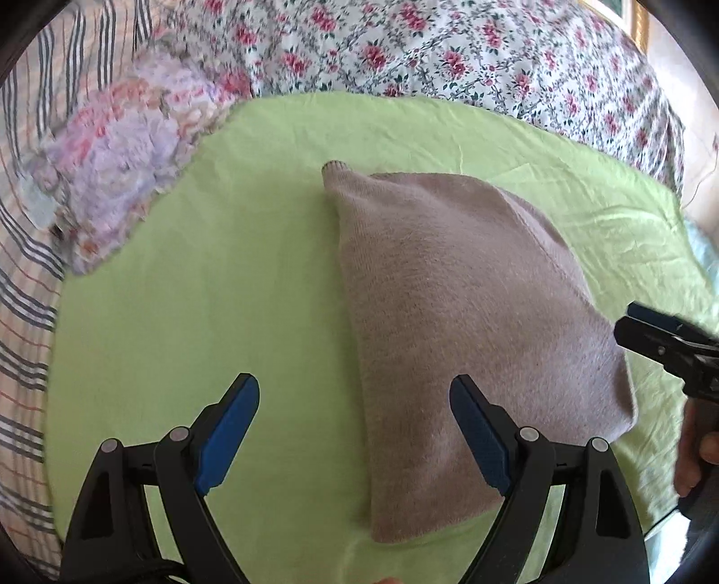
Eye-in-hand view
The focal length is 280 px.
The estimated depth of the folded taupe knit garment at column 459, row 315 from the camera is 6.9 in.
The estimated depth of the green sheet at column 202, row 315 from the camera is 9.0 in.
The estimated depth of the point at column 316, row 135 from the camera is 14.7 in.
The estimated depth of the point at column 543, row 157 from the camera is 14.6 in.
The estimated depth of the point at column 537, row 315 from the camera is 7.1 in.
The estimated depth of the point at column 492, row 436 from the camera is 2.7 in.
